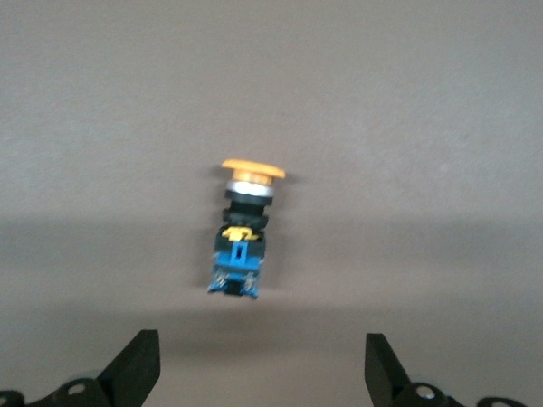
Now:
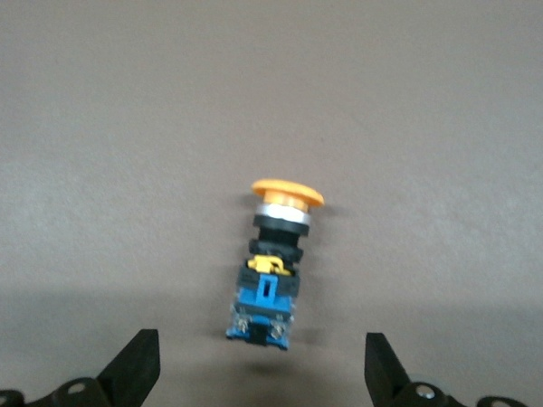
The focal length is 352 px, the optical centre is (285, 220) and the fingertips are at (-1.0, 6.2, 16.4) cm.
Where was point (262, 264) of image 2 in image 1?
[234, 234]
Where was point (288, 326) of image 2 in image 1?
[257, 279]
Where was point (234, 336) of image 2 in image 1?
[214, 289]
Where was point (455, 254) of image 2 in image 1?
[396, 213]
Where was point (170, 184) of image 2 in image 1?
[146, 158]
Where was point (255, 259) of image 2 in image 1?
[228, 229]
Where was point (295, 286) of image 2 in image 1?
[262, 249]
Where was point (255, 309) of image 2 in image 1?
[230, 269]
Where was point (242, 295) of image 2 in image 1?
[218, 258]
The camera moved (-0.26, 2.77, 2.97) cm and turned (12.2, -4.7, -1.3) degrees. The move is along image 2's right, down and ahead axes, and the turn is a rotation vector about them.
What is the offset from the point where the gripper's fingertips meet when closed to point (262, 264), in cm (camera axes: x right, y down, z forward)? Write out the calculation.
In image 1: (234, 234)
Lens distortion: small
Corrected for the turn = (234, 234) rotated by (-12.2, 4.7, 1.3) degrees = (261, 310)
Parallax in y = 310 - 264 = 46 px
Pixels from centre = 310 - 220 = 90 px
Depth = (focal length × move down - pixels from centre × move ahead) / parallax = (352 × 2.77 - 90 × 2.97) / 46 = (975.04 - 267.3) / 46 = 707.74 / 46 = 15.4 cm
Right of the camera = (x - centre x) × depth / focal length = (262 - 285) × 15.4 / 352 = -1.0 cm
Down from the camera = (y - centre y) × depth / focal length = (264 - 220) × 15.4 / 352 = 1.9 cm
From the fingertips = (right, down, depth) - fingertips = (-1.0, 1.9, 15.4) - (-1.0, 6.2, 16.4) = (0.0, -4.3, -1.0) cm
Is that point where the fingertips would close? no
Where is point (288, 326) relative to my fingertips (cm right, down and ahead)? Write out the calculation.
In image 1: (257, 279)
Lens distortion: small
Corrected for the turn = (257, 279) rotated by (-12.2, 4.7, 1.3) degrees = (283, 359)
Parallax in y = 359 - 326 = 33 px
Pixels from centre = 359 - 220 = 139 px
Depth = (focal length × move down - pixels from centre × move ahead) / parallax = (352 × 2.77 - 139 × 2.97) / 33 = (975.04 - 412.83) / 33 = 562.21 / 33 = 17.0 cm
Right of the camera = (x - centre x) × depth / focal length = (288 - 285) × 17.0 / 352 = 0.1 cm
Down from the camera = (y - centre y) × depth / focal length = (326 - 220) × 17.0 / 352 = 5.1 cm
From the fingertips = (right, down, depth) - fingertips = (0.1, 5.1, 17.0) - (-1.0, 6.2, 16.4) = (1.1, -1.1, 0.6) cm
Is that point where the fingertips would close? maybe
